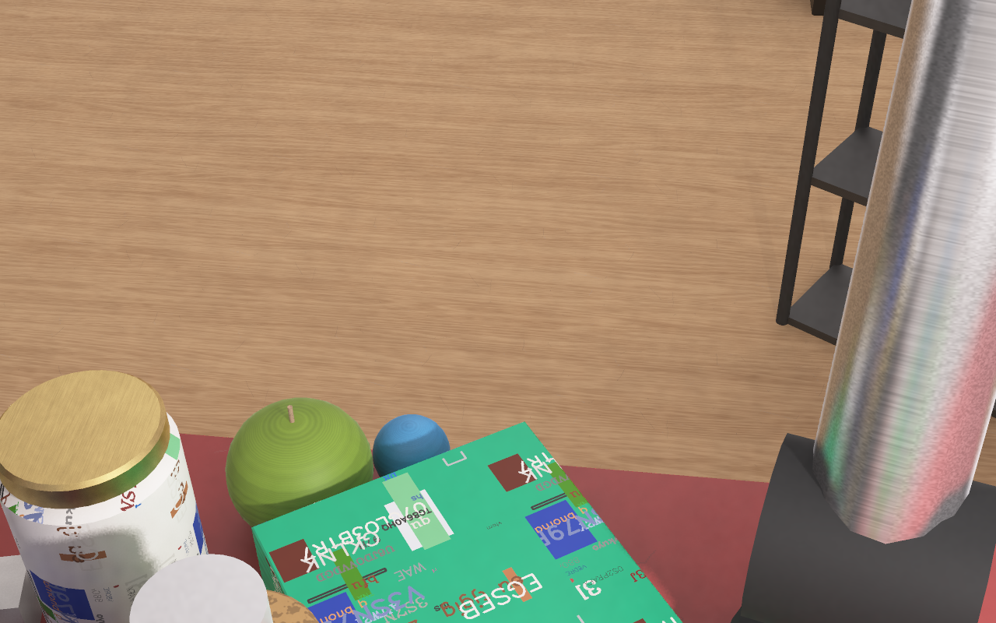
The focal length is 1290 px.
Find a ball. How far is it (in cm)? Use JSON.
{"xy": [407, 443], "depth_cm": 68.7}
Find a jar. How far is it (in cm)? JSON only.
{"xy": [95, 493], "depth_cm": 55.3}
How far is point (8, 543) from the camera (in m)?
0.69
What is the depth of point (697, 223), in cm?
227.5
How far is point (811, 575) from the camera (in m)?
0.50
